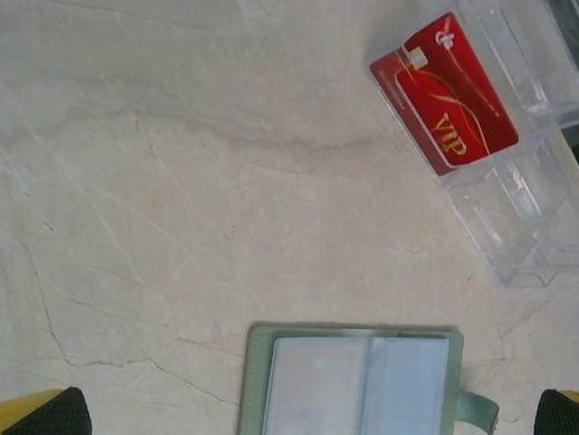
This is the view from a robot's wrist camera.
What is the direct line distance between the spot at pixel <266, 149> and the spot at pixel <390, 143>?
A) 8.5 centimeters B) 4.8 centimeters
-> A
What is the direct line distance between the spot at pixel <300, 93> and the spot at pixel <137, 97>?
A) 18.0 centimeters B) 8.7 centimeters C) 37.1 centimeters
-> B
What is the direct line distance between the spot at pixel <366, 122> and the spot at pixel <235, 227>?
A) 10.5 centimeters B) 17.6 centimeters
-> A
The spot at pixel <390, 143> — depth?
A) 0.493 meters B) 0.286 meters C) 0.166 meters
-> B
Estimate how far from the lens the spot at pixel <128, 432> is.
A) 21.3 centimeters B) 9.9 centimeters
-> A
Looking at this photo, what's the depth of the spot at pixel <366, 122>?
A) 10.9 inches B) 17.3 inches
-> A
